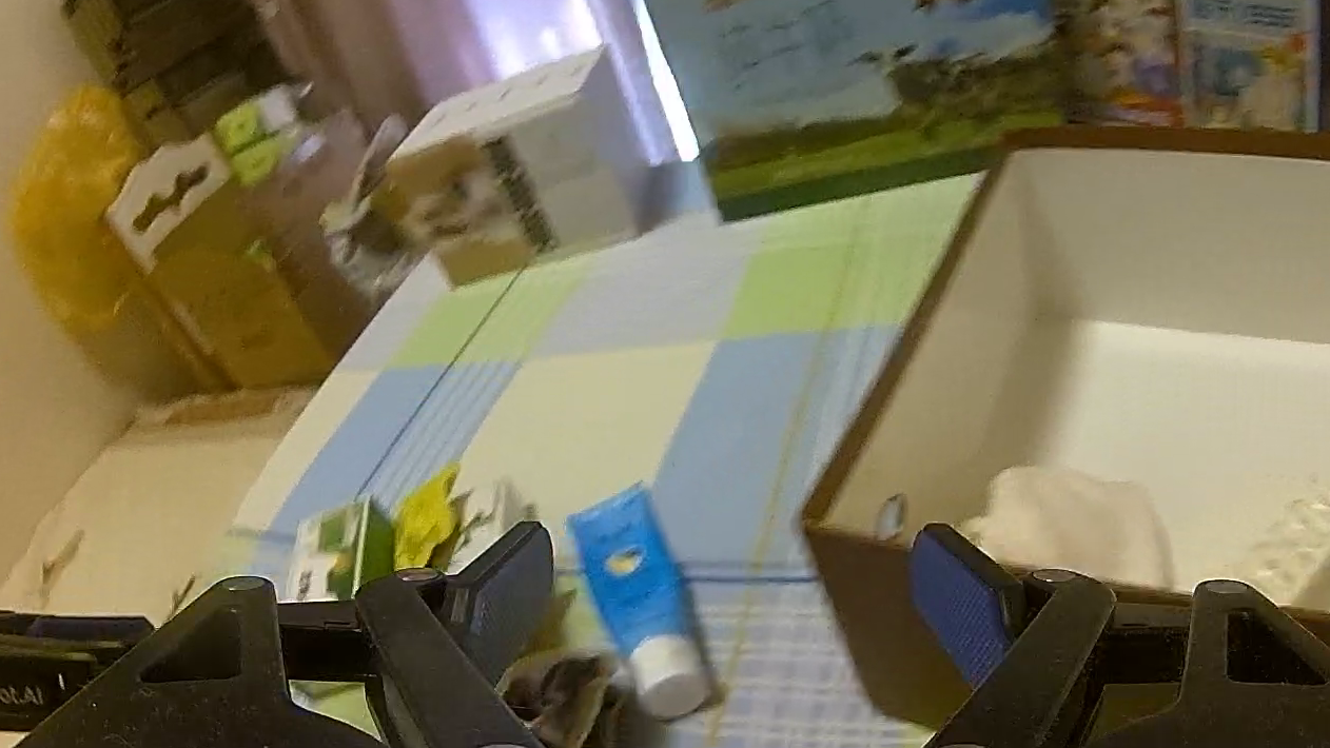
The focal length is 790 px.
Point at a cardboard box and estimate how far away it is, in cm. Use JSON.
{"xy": [854, 50], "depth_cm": 51.8}
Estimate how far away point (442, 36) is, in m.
1.586
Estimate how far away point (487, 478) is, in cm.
46.0
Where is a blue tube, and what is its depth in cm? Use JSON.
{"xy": [638, 587], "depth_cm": 34.9}
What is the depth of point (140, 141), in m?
1.325
